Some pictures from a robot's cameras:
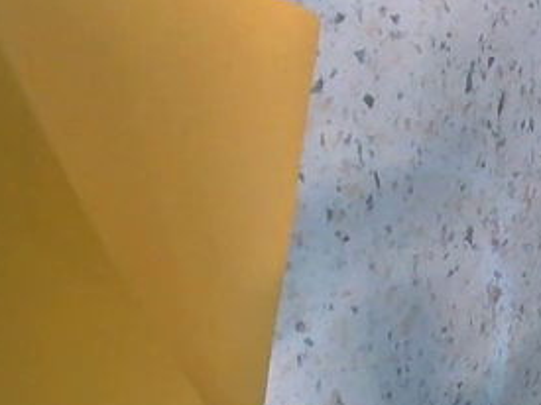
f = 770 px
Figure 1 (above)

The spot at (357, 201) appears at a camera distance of 12.6 centimeters.
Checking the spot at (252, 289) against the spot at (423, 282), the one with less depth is the spot at (252, 289).
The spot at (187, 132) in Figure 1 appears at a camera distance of 9.2 centimeters.
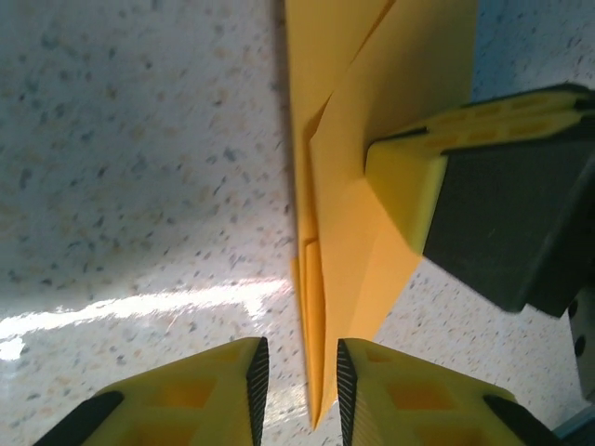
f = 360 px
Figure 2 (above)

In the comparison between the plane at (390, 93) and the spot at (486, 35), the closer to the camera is the plane at (390, 93).
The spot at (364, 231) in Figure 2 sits 15.2 centimeters from the camera.
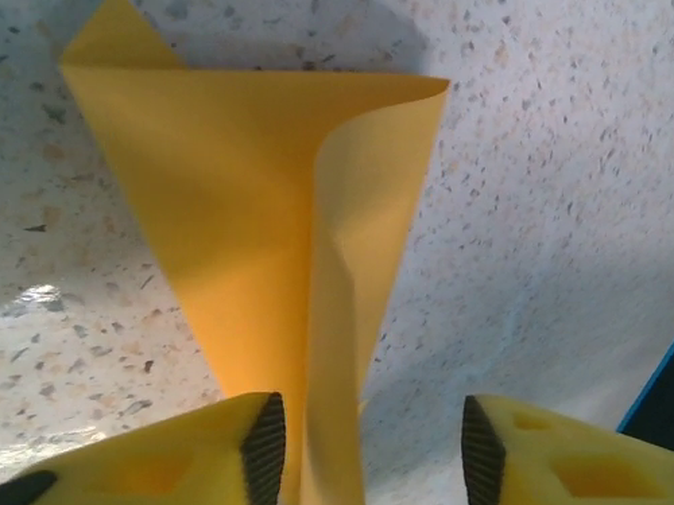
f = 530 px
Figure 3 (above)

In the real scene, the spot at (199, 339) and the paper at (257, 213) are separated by 3.5 centimeters, point to point.
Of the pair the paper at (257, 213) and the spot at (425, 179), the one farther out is the spot at (425, 179).
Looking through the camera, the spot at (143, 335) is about 11.8 centimeters away.
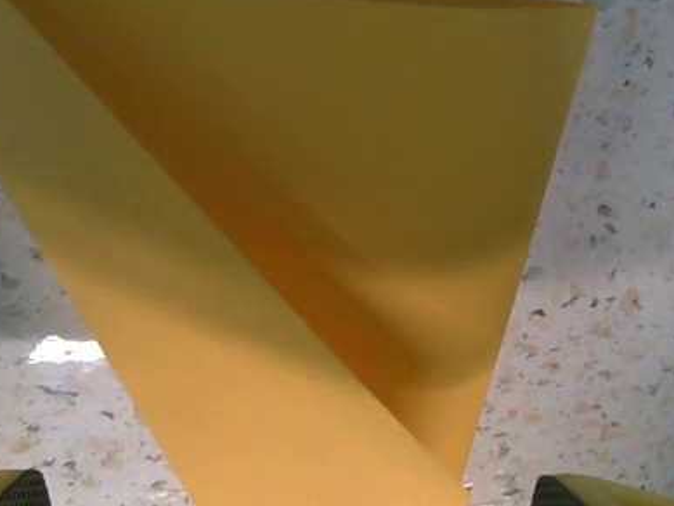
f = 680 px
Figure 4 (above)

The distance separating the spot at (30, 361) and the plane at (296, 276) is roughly 4.8 centimeters.
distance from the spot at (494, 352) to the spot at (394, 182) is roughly 3.7 centimeters
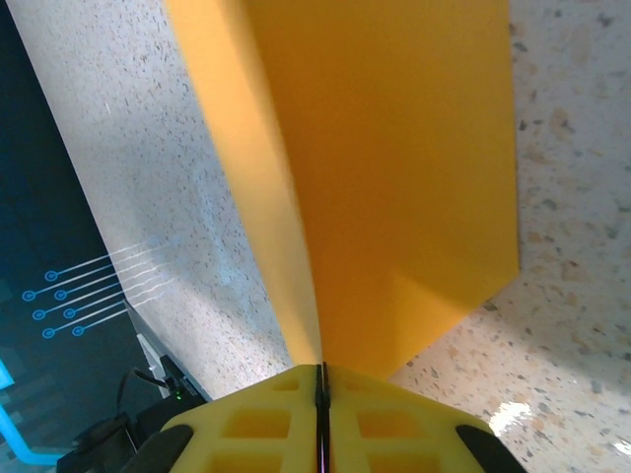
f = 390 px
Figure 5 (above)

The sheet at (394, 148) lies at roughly 7.5 centimeters from the camera.
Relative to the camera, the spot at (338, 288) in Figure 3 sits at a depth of 13.7 centimeters.
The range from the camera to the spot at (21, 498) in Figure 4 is 8.1 centimeters.
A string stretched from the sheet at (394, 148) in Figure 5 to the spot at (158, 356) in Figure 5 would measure 64.7 centimeters.
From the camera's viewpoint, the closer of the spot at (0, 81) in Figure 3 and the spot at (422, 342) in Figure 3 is the spot at (0, 81) in Figure 3.
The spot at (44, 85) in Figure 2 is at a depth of 8.8 centimeters.
